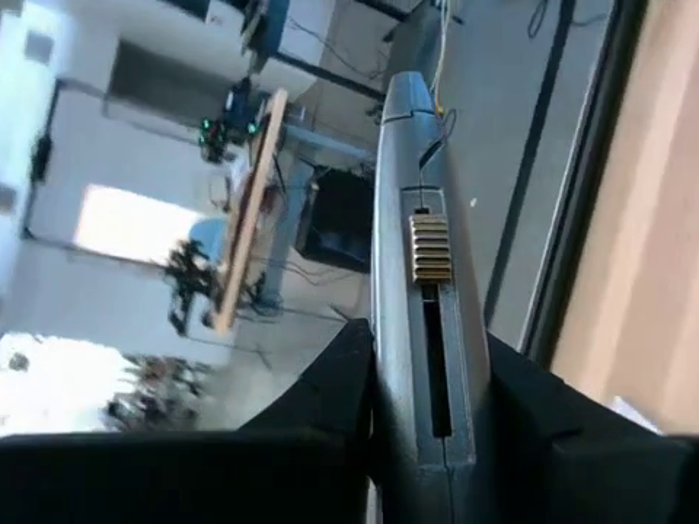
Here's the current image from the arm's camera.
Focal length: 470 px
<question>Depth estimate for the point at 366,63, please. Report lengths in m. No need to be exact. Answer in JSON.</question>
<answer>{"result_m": 3.3}</answer>
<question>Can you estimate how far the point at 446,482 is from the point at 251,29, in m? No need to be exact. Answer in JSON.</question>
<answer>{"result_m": 2.6}</answer>
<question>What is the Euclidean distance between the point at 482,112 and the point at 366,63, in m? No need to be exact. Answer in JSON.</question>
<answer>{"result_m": 1.5}</answer>
